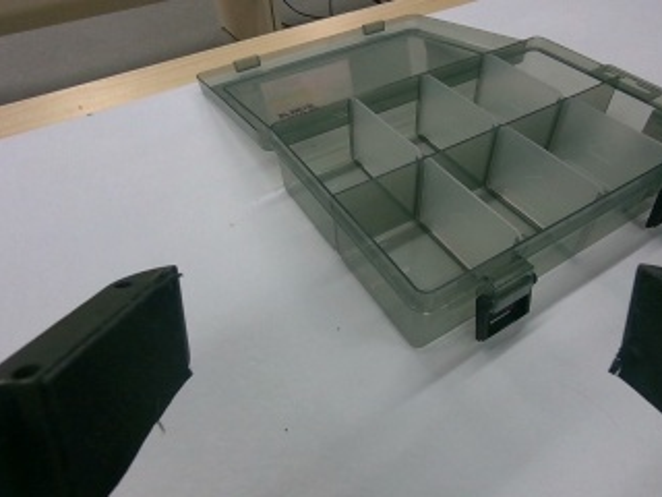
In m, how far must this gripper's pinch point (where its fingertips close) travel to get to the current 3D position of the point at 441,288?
0.050

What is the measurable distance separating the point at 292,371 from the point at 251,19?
1860 mm

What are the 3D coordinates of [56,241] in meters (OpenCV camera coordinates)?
(-0.143, -0.004, 0.247)

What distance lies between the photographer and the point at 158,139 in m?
0.306

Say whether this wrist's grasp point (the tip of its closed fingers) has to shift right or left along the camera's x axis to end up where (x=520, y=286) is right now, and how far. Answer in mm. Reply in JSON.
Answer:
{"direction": "right", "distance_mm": 55}

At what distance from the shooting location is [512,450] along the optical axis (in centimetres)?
15.7

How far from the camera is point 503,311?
0.576 feet

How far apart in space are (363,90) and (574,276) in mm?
205

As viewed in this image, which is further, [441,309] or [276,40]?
[276,40]

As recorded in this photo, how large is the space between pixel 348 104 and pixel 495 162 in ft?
0.278

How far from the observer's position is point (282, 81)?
34.5cm

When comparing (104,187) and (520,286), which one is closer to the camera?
(520,286)

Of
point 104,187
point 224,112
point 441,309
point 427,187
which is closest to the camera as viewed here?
point 441,309

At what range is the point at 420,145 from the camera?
280mm

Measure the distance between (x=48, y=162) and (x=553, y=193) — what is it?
298mm

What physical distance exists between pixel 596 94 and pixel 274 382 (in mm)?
235

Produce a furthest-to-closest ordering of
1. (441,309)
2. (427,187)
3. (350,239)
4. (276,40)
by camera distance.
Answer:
(276,40), (427,187), (350,239), (441,309)

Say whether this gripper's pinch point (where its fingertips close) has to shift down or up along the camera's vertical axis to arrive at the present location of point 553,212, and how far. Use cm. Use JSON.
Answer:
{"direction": "up", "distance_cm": 2.6}

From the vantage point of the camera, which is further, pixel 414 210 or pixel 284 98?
pixel 284 98

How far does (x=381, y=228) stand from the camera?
0.228 meters

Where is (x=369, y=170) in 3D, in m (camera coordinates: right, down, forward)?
(0.023, -0.045, 0.260)

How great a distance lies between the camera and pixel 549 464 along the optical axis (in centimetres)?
15.3

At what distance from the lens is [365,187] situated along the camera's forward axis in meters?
0.200

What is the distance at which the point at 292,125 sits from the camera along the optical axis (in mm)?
237

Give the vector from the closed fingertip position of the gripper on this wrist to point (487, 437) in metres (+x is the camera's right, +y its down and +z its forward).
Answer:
(0.039, 0.062, 0.048)

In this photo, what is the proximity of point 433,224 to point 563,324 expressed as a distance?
7.6cm

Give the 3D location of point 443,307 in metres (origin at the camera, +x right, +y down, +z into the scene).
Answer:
(0.041, 0.021, 0.161)
